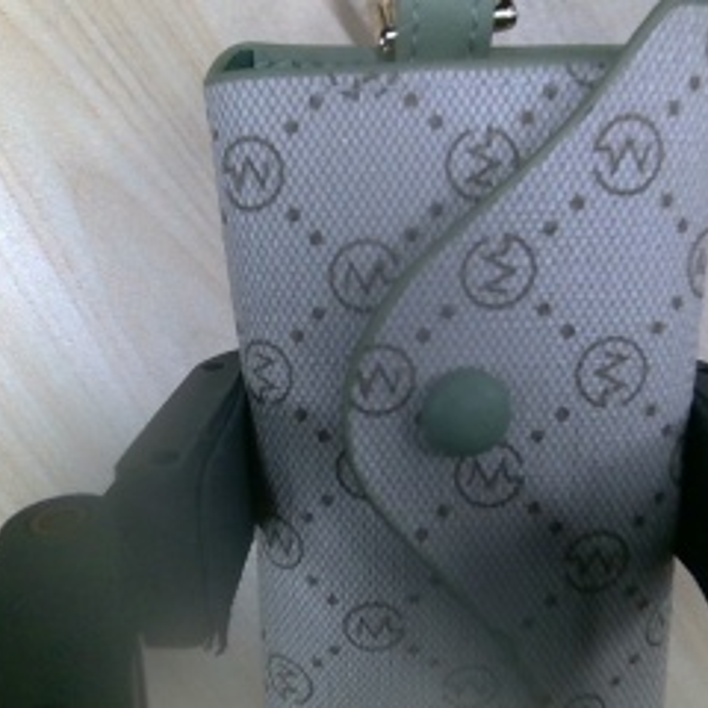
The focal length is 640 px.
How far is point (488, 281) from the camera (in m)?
0.07
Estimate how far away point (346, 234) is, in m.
0.07
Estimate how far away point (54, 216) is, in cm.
12.5
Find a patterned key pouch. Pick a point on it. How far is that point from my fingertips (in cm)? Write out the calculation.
Where the fingertips would meet: pixel (444, 402), depth: about 11.2 cm
Patterned key pouch: pixel (467, 184), depth: about 7.0 cm
Forward = object depth - fingertip depth = 7.0 - 11.2 = -4.2 cm
Right of the fingertips: about -0.1 cm
Down from the fingertips: about -2.7 cm
Straight-line distance = sqrt(forward^2 + right^2 + down^2) = sqrt((-4.2)^2 + (-0.1)^2 + (-2.7)^2) = 5.0 cm
